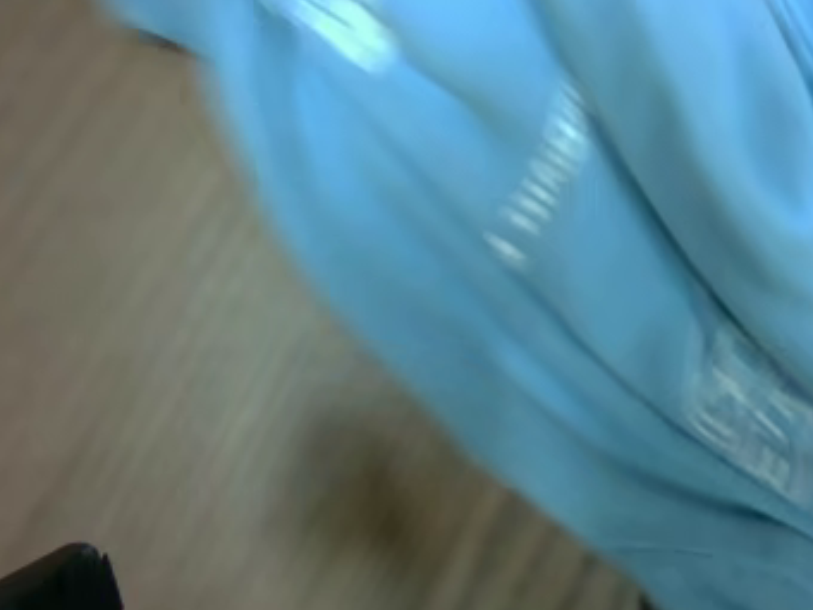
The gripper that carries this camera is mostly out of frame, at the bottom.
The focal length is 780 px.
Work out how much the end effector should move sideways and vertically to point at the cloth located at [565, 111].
right: 2.0 centimetres, then up: 3.7 centimetres
